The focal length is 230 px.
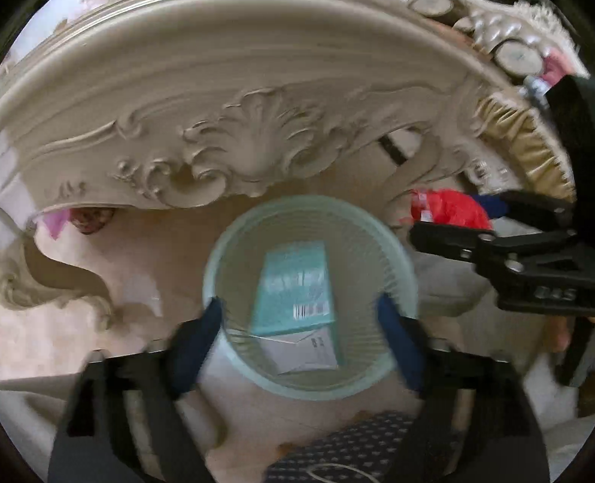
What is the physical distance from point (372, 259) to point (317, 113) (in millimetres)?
221

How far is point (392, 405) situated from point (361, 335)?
24.5 centimetres

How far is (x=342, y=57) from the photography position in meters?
0.132

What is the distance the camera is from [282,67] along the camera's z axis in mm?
127

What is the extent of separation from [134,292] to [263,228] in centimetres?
35.7

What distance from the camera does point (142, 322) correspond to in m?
0.389

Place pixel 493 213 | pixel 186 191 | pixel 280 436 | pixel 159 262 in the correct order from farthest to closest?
pixel 159 262 → pixel 280 436 → pixel 186 191 → pixel 493 213

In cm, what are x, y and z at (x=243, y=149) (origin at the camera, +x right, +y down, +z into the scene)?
(-4.6, -7.8, 18.3)

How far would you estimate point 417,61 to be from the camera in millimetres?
151

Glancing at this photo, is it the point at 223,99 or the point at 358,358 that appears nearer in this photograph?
the point at 223,99

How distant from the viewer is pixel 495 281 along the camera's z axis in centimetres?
6.8

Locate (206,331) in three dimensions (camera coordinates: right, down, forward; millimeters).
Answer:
(-40, 40, 92)

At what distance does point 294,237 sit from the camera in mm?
349

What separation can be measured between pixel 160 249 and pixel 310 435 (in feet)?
1.673

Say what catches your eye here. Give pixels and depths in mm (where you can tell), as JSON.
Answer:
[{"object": "teal box", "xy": [295, 286]}, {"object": "sofa fringe", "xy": [523, 142]}, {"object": "pale green round bin", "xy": [397, 267], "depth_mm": 288}, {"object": "carved cream table apron", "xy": [253, 146], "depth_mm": 184}, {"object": "dark dotted cloth", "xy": [356, 449]}]

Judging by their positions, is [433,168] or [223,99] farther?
[433,168]

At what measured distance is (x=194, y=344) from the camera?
0.264 feet

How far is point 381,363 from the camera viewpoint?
223mm
